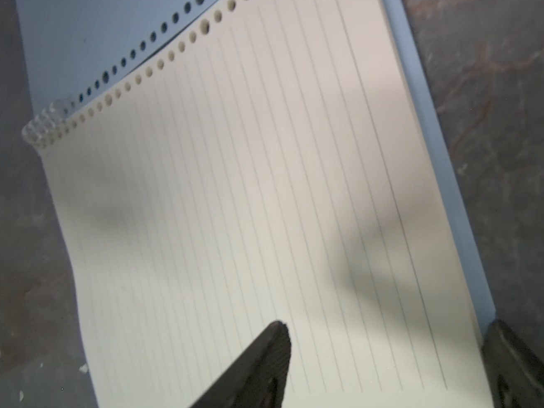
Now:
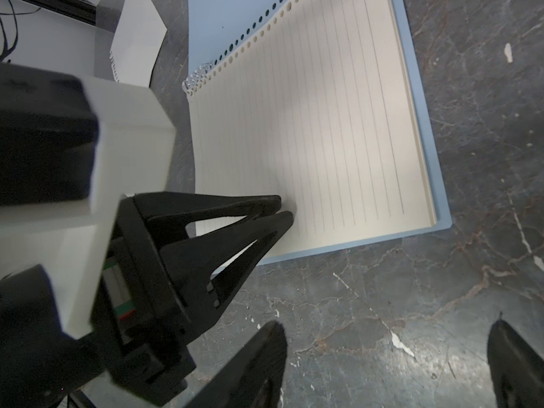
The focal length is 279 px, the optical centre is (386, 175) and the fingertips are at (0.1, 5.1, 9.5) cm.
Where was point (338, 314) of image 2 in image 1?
out of view
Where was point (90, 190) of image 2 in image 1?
out of view
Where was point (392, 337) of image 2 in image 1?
out of view
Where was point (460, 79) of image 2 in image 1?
[497, 211]
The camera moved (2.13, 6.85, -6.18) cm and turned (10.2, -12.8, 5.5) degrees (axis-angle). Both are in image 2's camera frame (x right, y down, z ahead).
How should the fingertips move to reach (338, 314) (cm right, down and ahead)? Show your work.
In image 1: out of view, so can't triangulate
Estimated depth ≈ 17.9 cm
Right of the camera ≈ -3.1 cm
Down from the camera ≈ 8.3 cm
From the fingertips = (right, down, depth) − fingertips = (-3.1, 8.3, 17.9) − (0.1, 5.1, 9.5) = (-3.2, 3.2, 8.4) cm
Between the fingers? no
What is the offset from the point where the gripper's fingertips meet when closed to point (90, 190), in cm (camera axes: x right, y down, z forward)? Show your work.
In image 1: out of view, so can't triangulate
Estimated depth ≈ 9.0 cm
Right of the camera = (x − centre x) × depth ÷ focal length = (90 − 386) × 9.0 ÷ 279 = -9.5 cm
Down from the camera = (y − centre y) × depth ÷ focal length = (190 − 175) × 9.0 ÷ 279 = 0.5 cm
From the fingertips = (right, down, depth) − fingertips = (-9.5, 0.5, 9.0) − (0.1, 5.1, 9.5) = (-9.6, -4.6, -0.5) cm
Between the fingers? no
